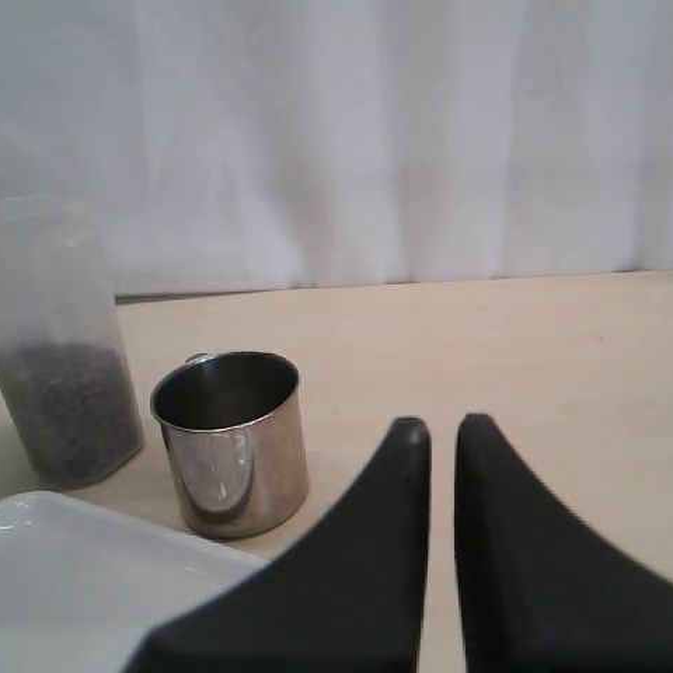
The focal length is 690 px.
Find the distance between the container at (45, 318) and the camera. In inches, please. 15.6 inches
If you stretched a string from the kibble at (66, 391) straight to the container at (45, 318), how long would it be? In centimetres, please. 4.9 centimetres
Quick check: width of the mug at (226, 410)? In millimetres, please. 74 millimetres
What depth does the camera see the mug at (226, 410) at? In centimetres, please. 44.1 centimetres
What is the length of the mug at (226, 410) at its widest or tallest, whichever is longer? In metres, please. 0.110 metres
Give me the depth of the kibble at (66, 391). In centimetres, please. 41.8 centimetres
